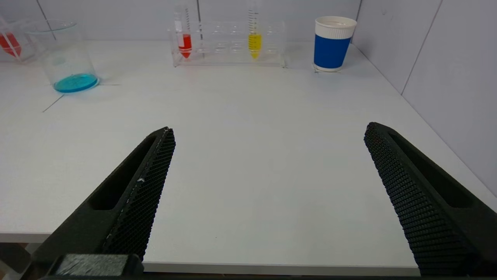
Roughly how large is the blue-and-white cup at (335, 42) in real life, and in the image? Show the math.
Real size: about 10.9 cm
Edges: (334, 71), (336, 16)
Size in pixels = sqrt((336 - 334)^2 + (71 - 16)^2) = 55 px
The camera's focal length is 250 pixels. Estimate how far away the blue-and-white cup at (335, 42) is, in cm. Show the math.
Distance = focal length * real size / size in pixels = 250 * 10.9 / 55 = 49.5 cm
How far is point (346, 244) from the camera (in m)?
0.23
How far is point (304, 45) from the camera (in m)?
0.65
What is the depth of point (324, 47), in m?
0.49
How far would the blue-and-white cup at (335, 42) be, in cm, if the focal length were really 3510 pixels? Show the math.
Distance = focal length * real size / size in pixels = 3510 * 10.9 / 55 = 695.6 cm
